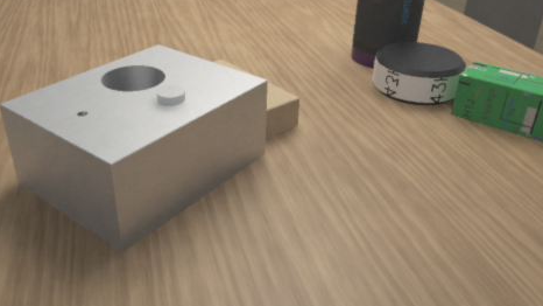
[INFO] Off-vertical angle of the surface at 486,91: 0°
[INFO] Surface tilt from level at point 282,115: 90°
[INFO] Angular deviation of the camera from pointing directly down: 58°
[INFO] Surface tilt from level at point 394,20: 90°
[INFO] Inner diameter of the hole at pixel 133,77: 4.8 centimetres
